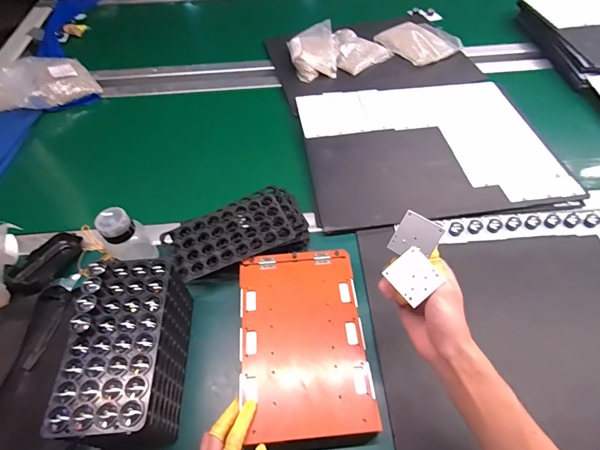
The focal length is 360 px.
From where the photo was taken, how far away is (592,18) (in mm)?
896

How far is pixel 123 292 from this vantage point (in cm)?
43.6

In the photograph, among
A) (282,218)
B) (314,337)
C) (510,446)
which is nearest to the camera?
(510,446)

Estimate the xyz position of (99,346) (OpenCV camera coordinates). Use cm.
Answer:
(-22.3, 13.4, 39.6)

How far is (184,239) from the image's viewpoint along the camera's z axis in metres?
0.565

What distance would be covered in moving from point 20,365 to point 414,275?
0.514m

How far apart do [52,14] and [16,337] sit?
109.0cm

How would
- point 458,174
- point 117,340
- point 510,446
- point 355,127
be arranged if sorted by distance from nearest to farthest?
point 510,446 → point 117,340 → point 458,174 → point 355,127

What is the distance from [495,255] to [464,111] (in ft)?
1.182

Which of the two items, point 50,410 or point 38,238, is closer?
point 50,410

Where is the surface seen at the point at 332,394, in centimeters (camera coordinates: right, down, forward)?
(4.0, 20.7, 43.8)

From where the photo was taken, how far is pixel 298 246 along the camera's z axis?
592 mm

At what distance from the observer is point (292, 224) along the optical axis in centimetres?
59.0

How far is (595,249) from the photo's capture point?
57.8 centimetres

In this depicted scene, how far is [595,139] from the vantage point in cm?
77.7

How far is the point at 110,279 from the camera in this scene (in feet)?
1.452

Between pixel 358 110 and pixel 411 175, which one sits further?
pixel 358 110

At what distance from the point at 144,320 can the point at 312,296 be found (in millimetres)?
222

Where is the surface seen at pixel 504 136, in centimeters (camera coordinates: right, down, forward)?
(42.4, -18.2, 74.0)

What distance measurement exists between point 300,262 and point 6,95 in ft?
2.727

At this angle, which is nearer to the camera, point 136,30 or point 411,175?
point 411,175

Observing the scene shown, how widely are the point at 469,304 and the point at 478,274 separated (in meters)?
0.051

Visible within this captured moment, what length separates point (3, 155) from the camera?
0.739 meters
